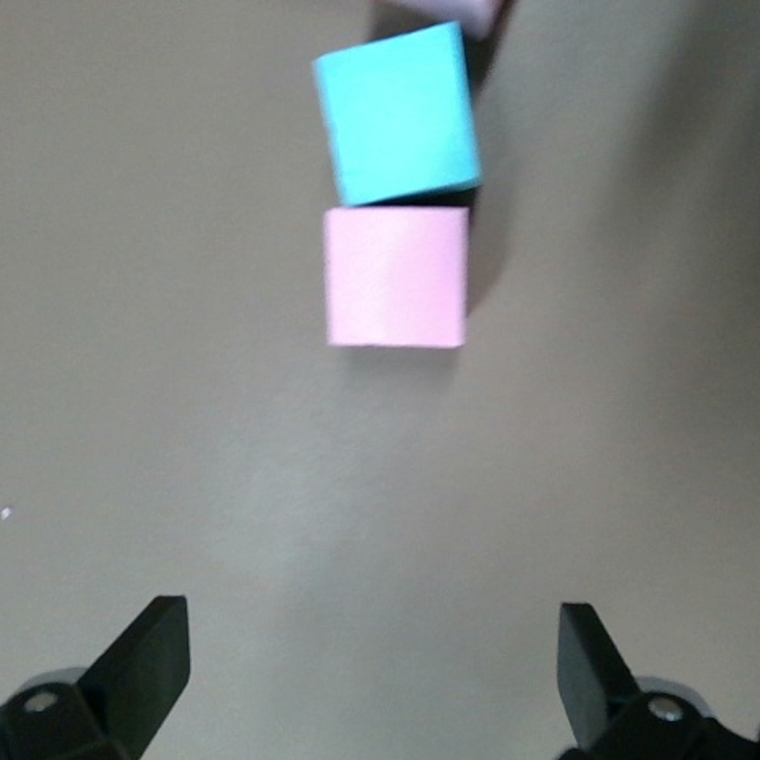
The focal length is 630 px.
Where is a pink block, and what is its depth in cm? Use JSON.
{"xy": [398, 276], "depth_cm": 27.6}
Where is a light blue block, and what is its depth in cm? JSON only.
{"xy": [398, 116], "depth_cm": 26.2}
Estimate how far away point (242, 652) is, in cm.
41.8
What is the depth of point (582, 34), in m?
0.297
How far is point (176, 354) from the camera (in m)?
0.365
